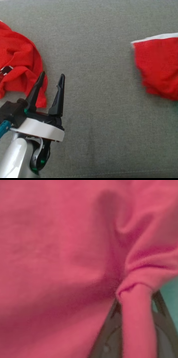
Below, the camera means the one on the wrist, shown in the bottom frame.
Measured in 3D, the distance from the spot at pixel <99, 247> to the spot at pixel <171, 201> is 1.6 inches.
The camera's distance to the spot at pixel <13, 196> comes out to 5.1 inches.
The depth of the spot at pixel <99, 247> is 4.0 inches.
